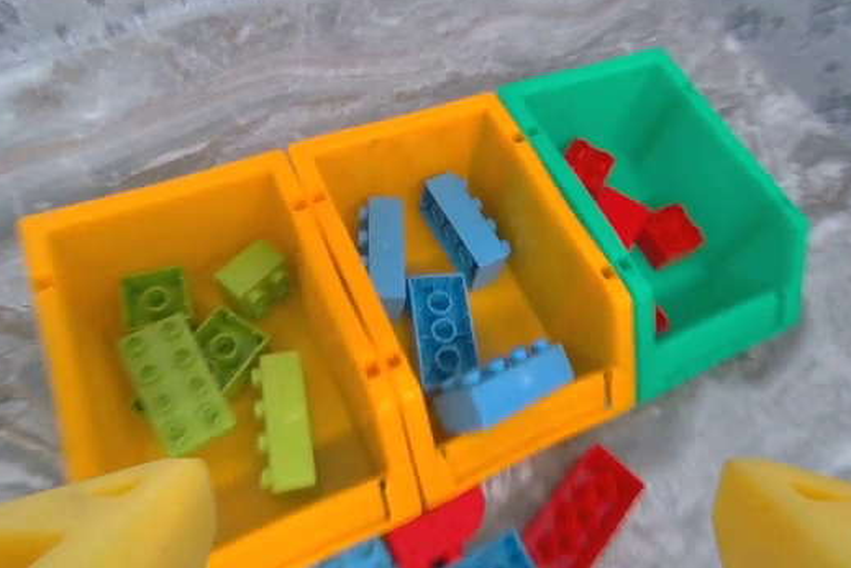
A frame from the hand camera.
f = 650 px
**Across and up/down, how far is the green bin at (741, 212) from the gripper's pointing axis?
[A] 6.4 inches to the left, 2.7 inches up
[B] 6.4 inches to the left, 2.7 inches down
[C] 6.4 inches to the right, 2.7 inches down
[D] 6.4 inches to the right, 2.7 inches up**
C

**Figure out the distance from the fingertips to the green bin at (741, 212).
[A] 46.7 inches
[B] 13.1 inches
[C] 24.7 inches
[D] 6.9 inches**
B

